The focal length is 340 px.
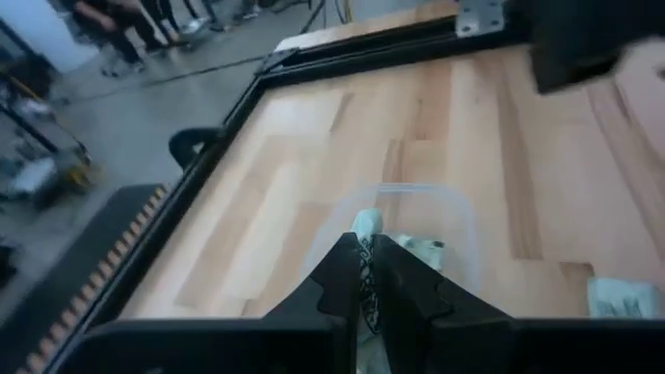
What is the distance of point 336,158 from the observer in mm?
349

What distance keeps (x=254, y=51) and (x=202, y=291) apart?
10.483 ft

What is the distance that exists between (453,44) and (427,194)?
22.4 centimetres

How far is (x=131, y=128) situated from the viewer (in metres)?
2.851

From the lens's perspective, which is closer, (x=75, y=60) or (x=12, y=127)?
(x=12, y=127)

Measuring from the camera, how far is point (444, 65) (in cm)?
39.9

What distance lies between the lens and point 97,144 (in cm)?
284.4

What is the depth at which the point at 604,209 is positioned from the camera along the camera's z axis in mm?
220

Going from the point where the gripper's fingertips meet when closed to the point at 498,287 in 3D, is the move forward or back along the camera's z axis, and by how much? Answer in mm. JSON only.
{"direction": "forward", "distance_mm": 100}

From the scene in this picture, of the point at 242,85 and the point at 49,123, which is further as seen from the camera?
the point at 49,123

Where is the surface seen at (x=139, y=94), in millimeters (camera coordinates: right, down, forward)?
(-1976, -973, 3373)

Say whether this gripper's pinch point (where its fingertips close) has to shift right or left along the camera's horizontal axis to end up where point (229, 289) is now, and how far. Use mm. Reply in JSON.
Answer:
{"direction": "left", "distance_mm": 98}

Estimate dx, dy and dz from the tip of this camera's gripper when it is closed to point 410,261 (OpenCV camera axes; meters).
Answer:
(0.009, -0.001, -0.026)

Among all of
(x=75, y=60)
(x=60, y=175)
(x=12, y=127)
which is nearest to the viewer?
(x=60, y=175)

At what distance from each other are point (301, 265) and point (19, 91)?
11.160 feet

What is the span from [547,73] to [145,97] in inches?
148.03

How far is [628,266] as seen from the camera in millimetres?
193

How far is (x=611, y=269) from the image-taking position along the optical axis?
19.4 centimetres

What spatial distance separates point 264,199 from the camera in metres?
0.340

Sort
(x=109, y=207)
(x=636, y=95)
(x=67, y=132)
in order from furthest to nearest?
(x=67, y=132) > (x=109, y=207) > (x=636, y=95)

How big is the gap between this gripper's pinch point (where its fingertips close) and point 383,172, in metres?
0.208

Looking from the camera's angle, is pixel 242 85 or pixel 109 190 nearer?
pixel 109 190

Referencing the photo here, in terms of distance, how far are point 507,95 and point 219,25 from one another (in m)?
4.048

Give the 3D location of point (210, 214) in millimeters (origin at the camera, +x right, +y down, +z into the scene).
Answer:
(-131, 26, 354)

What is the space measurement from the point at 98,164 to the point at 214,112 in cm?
101.4

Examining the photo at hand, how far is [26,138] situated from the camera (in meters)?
2.707

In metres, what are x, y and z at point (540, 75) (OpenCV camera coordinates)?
(0.091, -0.051, 0.148)
